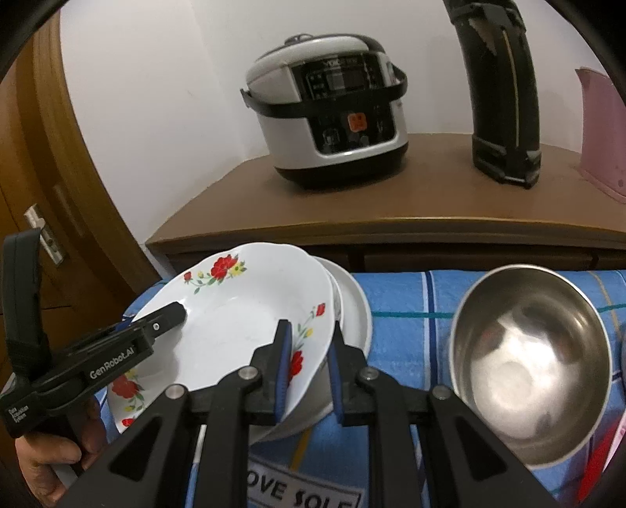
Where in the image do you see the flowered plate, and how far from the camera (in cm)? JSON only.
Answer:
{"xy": [235, 324], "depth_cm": 16.6}

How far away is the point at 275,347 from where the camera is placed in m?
0.095

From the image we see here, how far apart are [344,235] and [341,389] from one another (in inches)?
7.30

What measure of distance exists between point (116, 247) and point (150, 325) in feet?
0.951

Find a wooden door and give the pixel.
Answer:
(35, 176)

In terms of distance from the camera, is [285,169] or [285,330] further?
[285,169]

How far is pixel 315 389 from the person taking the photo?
0.149 metres

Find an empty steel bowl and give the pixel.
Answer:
(528,360)

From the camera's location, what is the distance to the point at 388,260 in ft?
0.806

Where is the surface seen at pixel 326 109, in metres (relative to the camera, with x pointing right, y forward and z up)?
(0.023, 0.218, 0.171)

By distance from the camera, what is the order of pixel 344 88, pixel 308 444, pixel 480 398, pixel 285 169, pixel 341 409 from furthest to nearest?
pixel 285 169, pixel 344 88, pixel 308 444, pixel 480 398, pixel 341 409

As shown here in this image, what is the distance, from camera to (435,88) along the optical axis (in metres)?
0.365

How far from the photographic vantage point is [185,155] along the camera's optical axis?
444 millimetres

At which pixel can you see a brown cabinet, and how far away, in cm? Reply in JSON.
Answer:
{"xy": [352, 211], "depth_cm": 24.1}

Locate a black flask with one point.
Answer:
[501,98]

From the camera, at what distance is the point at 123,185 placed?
0.313m

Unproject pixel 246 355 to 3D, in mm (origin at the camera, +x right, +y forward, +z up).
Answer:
(-39, 147, -57)

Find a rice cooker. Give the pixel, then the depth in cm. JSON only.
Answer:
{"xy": [329, 117], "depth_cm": 22.6}

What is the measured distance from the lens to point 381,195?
0.253 m

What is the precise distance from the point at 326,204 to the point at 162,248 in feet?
0.956

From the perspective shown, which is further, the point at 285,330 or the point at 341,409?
the point at 285,330

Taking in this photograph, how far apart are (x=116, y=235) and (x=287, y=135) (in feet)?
1.051

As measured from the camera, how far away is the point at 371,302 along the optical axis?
204mm
